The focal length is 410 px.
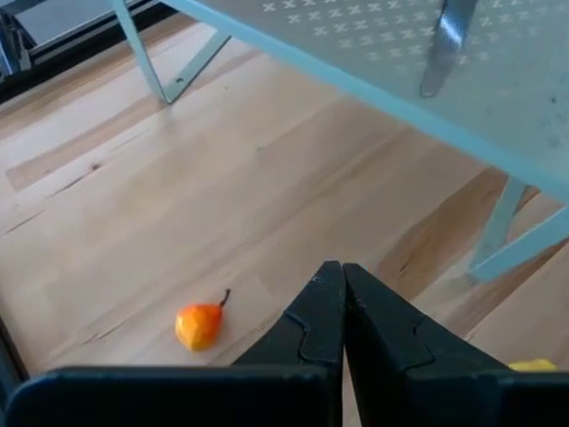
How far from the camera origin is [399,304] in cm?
7.8

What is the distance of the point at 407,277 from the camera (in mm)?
318

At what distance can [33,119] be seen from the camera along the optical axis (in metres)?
0.381

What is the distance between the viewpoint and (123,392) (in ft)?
0.116

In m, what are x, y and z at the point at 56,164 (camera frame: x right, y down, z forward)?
(-0.200, -0.043, 0.362)

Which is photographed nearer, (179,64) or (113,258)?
(113,258)

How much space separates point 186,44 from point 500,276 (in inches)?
14.12

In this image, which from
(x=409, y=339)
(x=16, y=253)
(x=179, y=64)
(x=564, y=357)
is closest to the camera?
(x=409, y=339)

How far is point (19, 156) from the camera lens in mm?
366

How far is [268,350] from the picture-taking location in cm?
6.1

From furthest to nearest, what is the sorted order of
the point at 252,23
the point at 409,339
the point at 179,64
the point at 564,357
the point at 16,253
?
the point at 179,64 > the point at 16,253 > the point at 564,357 > the point at 252,23 > the point at 409,339

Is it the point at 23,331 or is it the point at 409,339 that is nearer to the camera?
the point at 409,339

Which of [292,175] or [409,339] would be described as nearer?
[409,339]

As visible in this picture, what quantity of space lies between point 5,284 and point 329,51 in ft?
0.987

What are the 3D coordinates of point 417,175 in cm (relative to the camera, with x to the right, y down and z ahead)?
(11.6, -3.3, 35.1)

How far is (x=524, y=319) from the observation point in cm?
30.4

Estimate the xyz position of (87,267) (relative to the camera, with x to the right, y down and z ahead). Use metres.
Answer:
(-0.156, 0.043, 0.327)

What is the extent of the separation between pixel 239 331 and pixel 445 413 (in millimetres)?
275

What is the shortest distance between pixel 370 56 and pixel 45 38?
0.792m

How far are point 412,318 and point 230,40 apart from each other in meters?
0.397

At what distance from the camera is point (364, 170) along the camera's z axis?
35.3 centimetres

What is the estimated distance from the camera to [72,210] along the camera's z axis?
0.346 meters

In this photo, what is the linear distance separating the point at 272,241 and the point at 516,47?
8.35 inches
